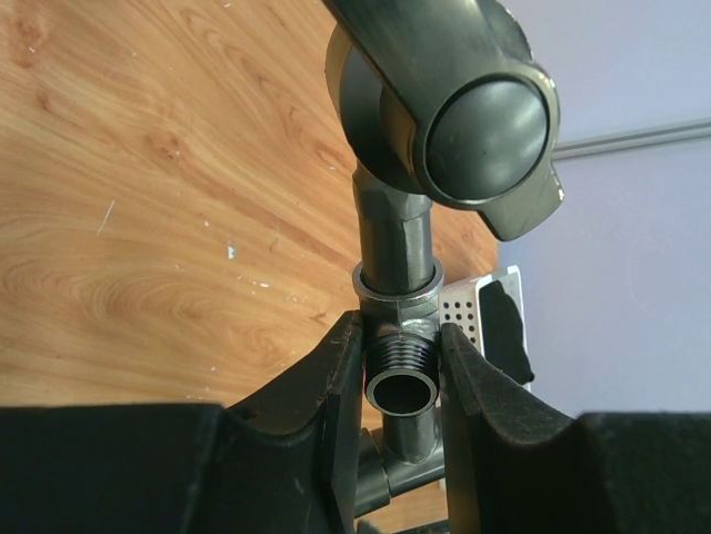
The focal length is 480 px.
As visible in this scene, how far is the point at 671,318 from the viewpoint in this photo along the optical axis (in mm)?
780

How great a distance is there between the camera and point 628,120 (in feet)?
2.928

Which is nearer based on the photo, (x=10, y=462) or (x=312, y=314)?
(x=10, y=462)

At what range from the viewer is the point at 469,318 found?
578 millimetres

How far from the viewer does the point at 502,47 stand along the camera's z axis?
0.079 metres

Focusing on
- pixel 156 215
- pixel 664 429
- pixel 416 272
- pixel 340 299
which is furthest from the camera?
pixel 340 299

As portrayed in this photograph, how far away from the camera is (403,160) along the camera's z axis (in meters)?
0.091

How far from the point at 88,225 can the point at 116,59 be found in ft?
0.343

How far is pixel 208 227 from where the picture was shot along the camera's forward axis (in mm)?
355

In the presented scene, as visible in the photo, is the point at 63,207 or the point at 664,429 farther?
the point at 63,207

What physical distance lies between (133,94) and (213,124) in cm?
6.2

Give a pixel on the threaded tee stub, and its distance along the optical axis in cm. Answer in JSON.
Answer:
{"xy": [401, 373], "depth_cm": 12.6}

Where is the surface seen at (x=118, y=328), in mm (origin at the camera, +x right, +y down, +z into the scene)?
(-139, 37, 297)

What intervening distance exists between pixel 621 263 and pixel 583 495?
95.6 centimetres

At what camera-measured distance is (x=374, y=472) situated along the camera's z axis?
0.169 meters

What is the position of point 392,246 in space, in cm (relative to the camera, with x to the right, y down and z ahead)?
(0.9, -0.5, 11.7)

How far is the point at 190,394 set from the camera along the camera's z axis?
1.093 ft

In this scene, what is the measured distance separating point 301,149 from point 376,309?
344mm
